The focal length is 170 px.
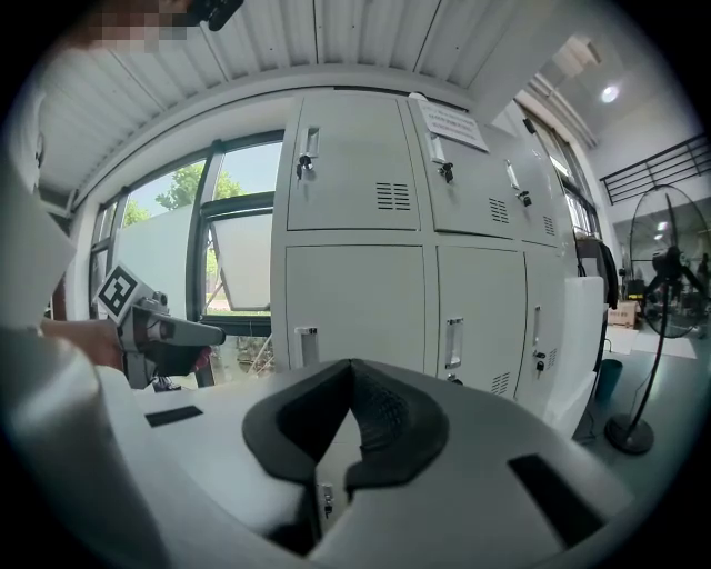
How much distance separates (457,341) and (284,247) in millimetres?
390

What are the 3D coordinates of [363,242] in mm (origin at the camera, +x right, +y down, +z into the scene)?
(18, -68, 306)

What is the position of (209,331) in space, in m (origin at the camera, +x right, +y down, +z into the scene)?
(-0.203, 0.073, 0.187)

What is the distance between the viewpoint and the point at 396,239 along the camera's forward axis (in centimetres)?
31.0

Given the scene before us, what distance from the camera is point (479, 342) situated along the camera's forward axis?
310 millimetres

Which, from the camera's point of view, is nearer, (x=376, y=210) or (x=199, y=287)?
(x=376, y=210)

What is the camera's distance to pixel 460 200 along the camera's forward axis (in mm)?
319

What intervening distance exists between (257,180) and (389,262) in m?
1.329

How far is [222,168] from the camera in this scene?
1.067 meters

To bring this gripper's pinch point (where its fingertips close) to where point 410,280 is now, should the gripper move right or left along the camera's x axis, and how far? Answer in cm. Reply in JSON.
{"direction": "right", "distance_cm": 11.3}

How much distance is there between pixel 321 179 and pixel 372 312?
0.916 feet

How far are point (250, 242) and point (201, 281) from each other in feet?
1.529

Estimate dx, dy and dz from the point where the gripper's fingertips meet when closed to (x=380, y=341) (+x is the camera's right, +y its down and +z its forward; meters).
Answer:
(0.056, 0.062, 0.191)

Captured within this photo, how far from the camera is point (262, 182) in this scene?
107.1 cm

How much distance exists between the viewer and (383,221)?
12.19 inches

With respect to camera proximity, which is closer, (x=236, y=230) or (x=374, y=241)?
(x=374, y=241)

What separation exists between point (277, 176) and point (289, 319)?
0.954 feet

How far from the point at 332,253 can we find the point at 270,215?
105.7cm

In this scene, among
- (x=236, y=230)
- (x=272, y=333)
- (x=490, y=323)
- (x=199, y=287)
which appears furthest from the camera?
(x=236, y=230)

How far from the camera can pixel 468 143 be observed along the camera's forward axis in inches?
13.08

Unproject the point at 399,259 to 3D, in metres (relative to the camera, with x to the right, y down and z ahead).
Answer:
(0.085, -0.038, 0.307)

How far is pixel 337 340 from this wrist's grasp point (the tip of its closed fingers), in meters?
0.196

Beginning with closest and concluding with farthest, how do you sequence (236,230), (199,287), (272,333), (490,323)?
(272,333) < (490,323) < (199,287) < (236,230)

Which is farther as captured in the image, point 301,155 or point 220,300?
point 220,300

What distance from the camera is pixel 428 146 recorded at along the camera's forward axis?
0.320m

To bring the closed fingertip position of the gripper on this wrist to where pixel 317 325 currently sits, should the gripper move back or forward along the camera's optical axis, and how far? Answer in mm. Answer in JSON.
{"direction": "forward", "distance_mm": 185}

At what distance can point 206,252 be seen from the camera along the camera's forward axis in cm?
101.7
